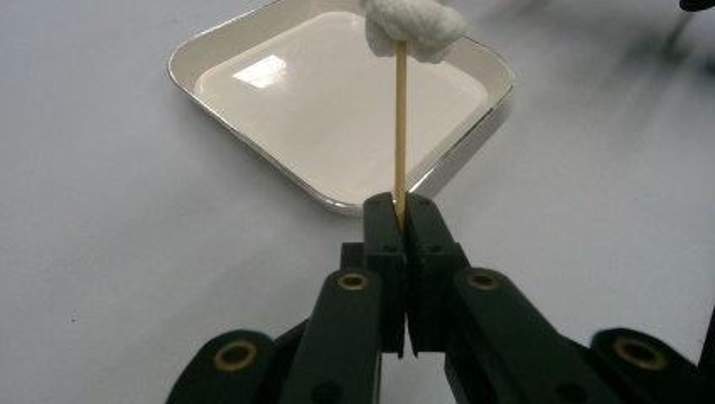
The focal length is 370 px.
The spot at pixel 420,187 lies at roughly 17.6 cm from the camera.
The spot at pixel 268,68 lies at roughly 21.6 cm from the camera.
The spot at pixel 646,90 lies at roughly 24.2 cm from the camera.
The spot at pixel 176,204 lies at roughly 16.0 cm from the camera.
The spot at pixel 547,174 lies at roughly 19.0 cm from the camera.
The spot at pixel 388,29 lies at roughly 10.0 cm from the camera.
